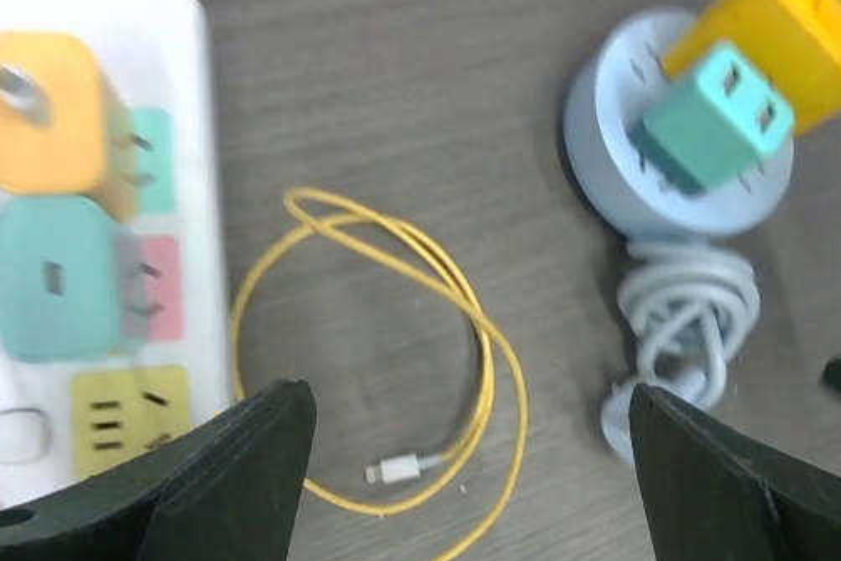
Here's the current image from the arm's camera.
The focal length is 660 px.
In this frame rotated by 180 degrees, is the yellow cube at (77, 149) to the right or left of the teal USB charger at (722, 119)? -> right
Which half of the photo, left or right, would you crop off to keep the yellow cube at (77, 149)? -> right
From the camera's view, which way should the gripper move to get away from the teal USB charger: left or right? -> left
